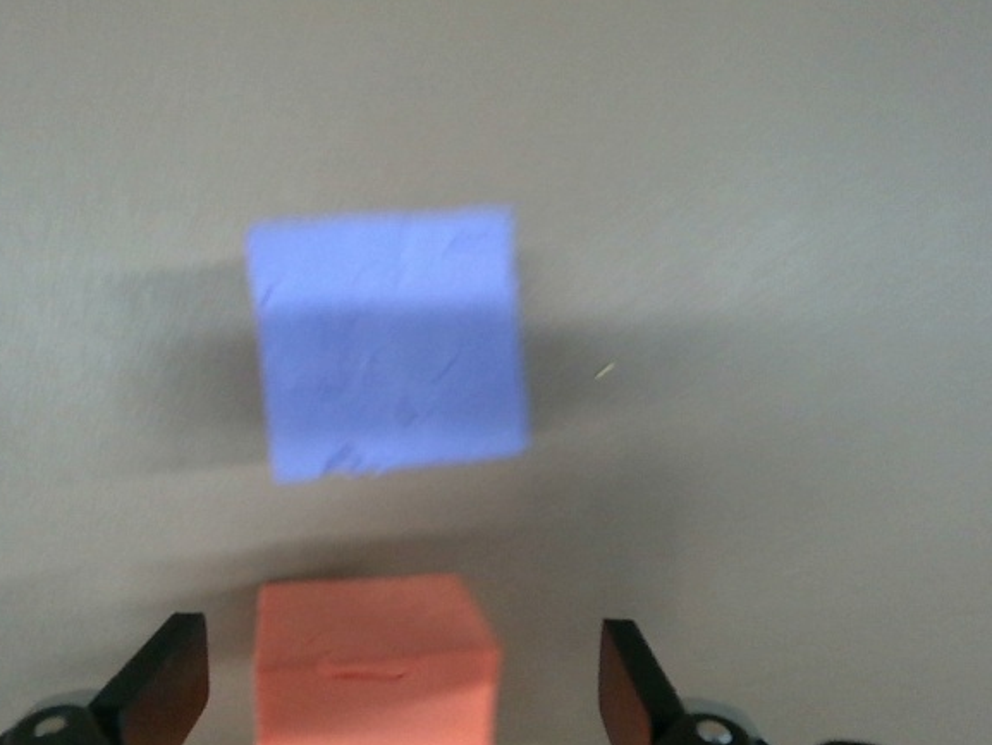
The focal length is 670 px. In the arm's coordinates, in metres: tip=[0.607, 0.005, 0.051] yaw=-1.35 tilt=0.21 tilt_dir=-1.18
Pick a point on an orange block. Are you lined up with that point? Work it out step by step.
Orange block: at (379, 683)
Spot straight below the gripper: (402, 647)
Error right in the image ≈ -0.007 m
Error up in the image ≈ -0.007 m
Image right, in the arm's axes = (cos(yaw), sin(yaw)) = (cos(-1.35), sin(-1.35)) = (0.219, -0.976)
Image up, in the arm's axes = (-sin(yaw), cos(yaw)) = (0.976, 0.219)
Move = error right * image right + error up * image up = -0.007 * (0.219, -0.976) + (-0.007) * (0.976, 0.219) = (-0.008, 0.005) m
Goal = tip + move = (0.607, 0.005) + (-0.008, 0.005) = (0.599, 0.010) m
Length of the move = sqrt((-0.008)^2 + 0.005^2) = 0.009 m
Lined up (within 0.02 m)? 0.009 < 0.02, so yes
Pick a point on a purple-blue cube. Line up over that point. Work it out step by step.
Purple-blue cube: at (391, 343)
Spot straight below the gripper: (402, 647)
Error right in the image ≈ -0.002 m
Error up in the image ≈ 0.077 m
Image right, in the arm's axes = (cos(yaw), sin(yaw)) = (cos(-1.35), sin(-1.35)) = (0.219, -0.976)
Image up, in the arm's axes = (-sin(yaw), cos(yaw)) = (0.976, 0.219)
Move = error right * image right + error up * image up = -0.002 * (0.219, -0.976) + 0.077 * (0.976, 0.219) = (0.075, 0.019) m
Goal = tip + move = (0.607, 0.005) + (0.075, 0.019) = (0.682, 0.024) m
Length of the move = sqrt(0.075^2 + 0.019^2) = 0.077 m
Lined up to begin with (within 0.02 m)? 0.077 >= 0.02, so no
